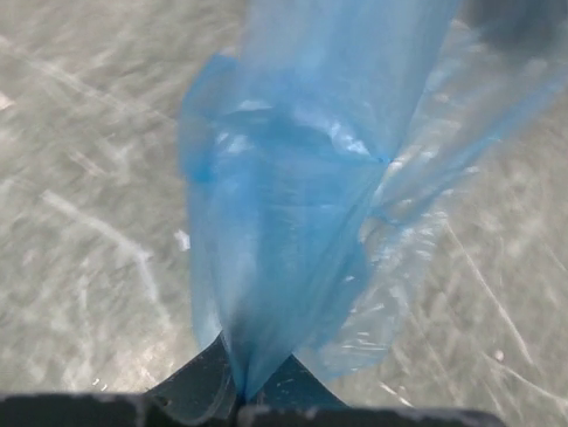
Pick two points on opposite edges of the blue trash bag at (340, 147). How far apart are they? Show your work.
Actual size ≈ 25.7 cm
Edge pixels: (210, 61), (446, 217)
Size in the image = √((446 − 210)² + (217 − 61)²) = 283 px
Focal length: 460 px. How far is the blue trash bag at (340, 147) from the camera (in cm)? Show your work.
Distance = focal length × actual size ÷ size in the image = 460 × 25.7 ÷ 283 = 41.8 cm
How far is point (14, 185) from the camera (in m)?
0.375
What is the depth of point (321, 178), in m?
0.402
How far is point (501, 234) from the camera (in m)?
0.426
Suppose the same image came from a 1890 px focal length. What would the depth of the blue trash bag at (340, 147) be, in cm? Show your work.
Distance = focal length × actual size ÷ size in the image = 1890 × 25.7 ÷ 283 = 171.6 cm
